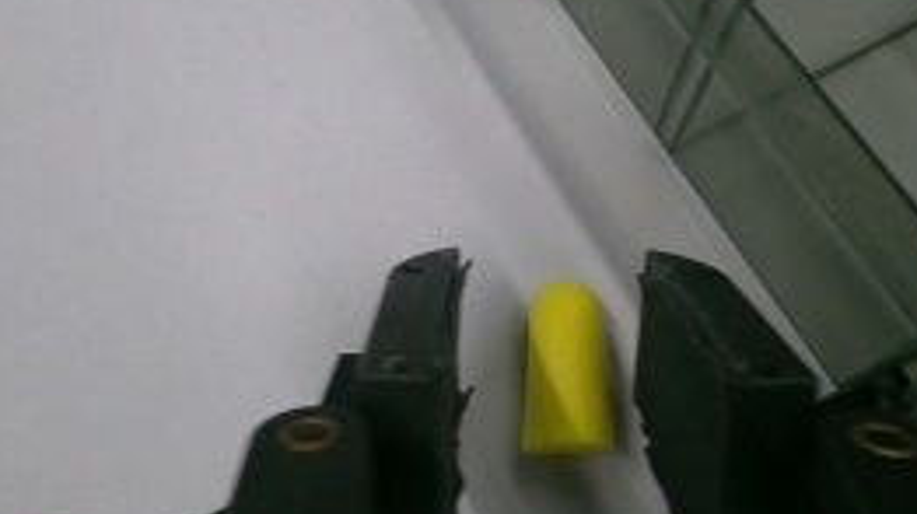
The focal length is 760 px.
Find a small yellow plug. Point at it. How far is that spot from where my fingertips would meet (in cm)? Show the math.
Where the fingertips would meet: pixel (535, 299), depth: about 11.2 cm
Small yellow plug: pixel (565, 368), depth: about 10.5 cm
Forward = object depth - fingertip depth = 10.5 - 11.2 = -0.7 cm
Right of the fingertips: about 0.4 cm
Down from the fingertips: about 0.9 cm
Total distance = sqrt(forward^2 + right^2 + down^2) = sqrt((-0.7)^2 + 0.4^2 + 0.9^2) = 1.2 cm
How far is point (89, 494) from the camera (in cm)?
11.0
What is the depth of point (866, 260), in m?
0.086
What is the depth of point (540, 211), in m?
0.125
